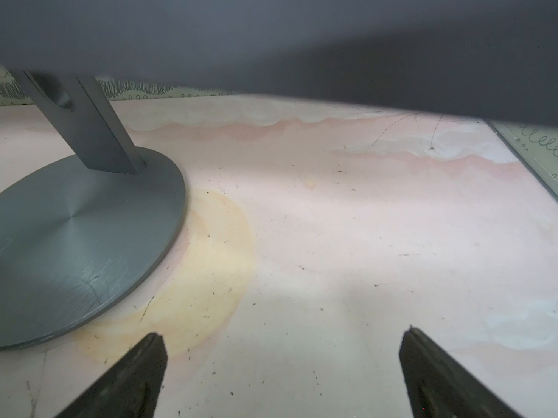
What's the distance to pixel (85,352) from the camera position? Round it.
The depth is 0.18 m.
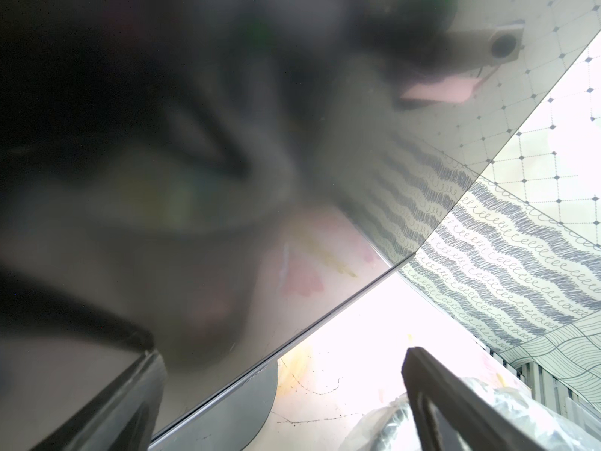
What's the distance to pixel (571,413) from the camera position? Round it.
The depth is 0.54 m.
